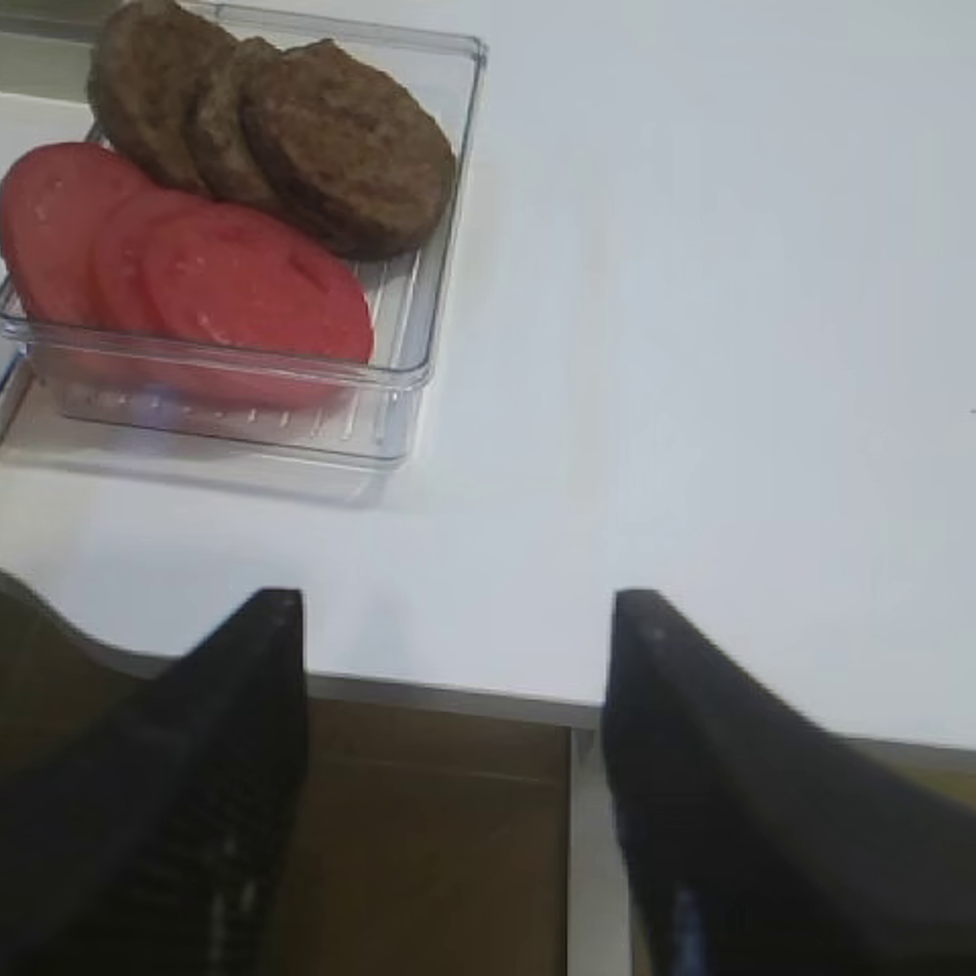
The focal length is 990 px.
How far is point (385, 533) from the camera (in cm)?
32.0
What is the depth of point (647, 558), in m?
0.32
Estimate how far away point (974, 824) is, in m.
0.07
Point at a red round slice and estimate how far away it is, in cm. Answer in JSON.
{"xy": [238, 279], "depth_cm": 33.8}
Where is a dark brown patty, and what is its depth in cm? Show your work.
Location: (360, 167)
Opposite edges: (264, 69), (428, 233)
Apparent size = √((428 − 264)² + (233 − 69)²) = 232 px
Actual size ≈ 8.3 cm
Distance from the camera = focal length × actual size ÷ apparent size = 990 × 8.3 ÷ 232 = 35.4 cm
